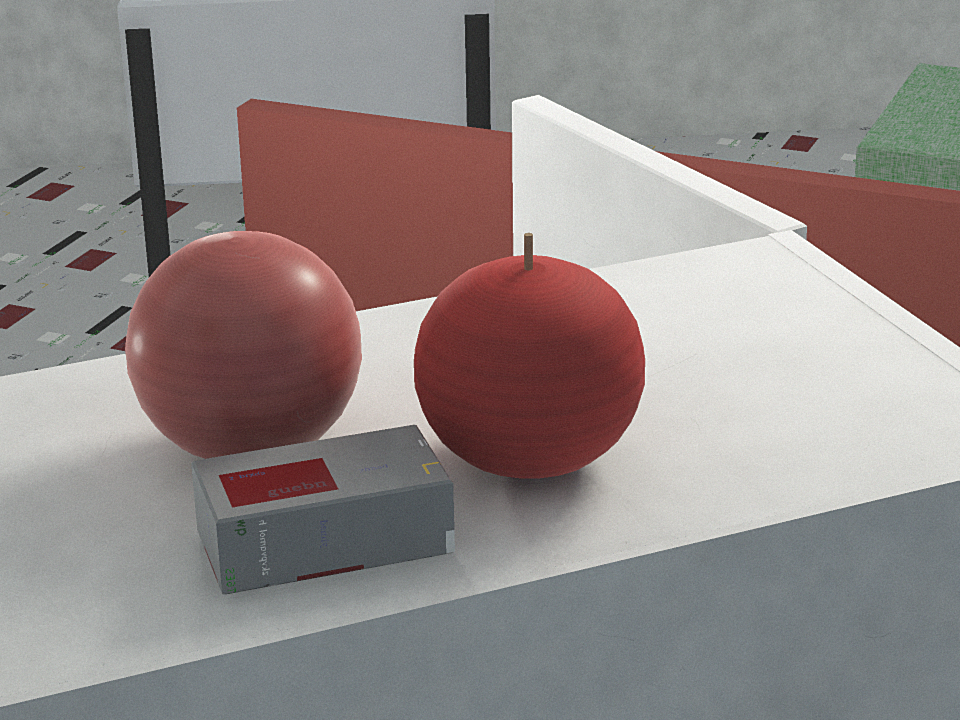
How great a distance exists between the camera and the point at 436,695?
0.54 metres

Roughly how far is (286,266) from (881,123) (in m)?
2.28

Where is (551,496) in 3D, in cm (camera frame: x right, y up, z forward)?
(2.0, -3.8, 57.1)

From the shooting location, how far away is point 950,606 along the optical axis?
595mm

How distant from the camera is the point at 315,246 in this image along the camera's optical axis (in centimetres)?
138.7

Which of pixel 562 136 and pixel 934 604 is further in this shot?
pixel 562 136

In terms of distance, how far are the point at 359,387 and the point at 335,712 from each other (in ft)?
0.44

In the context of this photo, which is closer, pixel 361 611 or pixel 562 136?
pixel 361 611

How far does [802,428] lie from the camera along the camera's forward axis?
60.4cm

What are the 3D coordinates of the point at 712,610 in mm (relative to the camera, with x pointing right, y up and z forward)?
(64, -68, 560)

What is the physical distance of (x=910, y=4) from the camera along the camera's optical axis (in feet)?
13.88

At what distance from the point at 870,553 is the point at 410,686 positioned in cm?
13.8

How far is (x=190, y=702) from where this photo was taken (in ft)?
1.66

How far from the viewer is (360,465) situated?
543 millimetres

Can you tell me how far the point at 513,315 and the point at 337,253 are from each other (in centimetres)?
84.3

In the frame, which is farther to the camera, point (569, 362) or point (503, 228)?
point (503, 228)

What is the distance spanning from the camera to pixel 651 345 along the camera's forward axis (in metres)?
0.66
